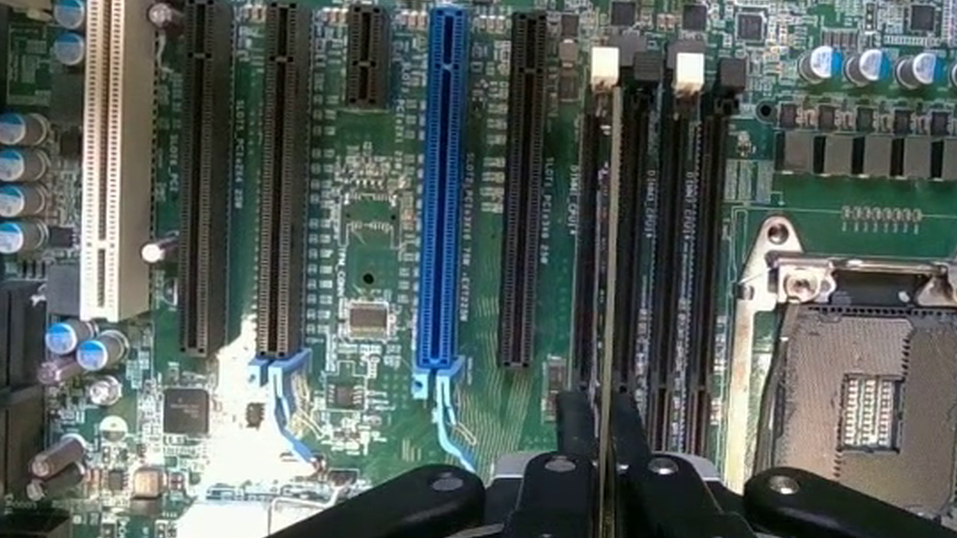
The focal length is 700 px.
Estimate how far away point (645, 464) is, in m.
0.112
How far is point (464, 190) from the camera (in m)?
0.183
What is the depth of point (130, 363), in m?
0.183
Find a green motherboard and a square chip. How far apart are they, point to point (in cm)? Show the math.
Green motherboard: at (210, 457), depth ≈ 18.5 cm
Square chip: at (185, 403), depth ≈ 18.4 cm
Difference in the image plane ≈ 1.6 cm
Depth difference = 18.5 - 18.4 = 0.1 cm
Straight-line distance = sqrt(difference in the image plane^2 + depth difference^2) = sqrt(1.6^2 + 0.1^2) = 1.6 cm
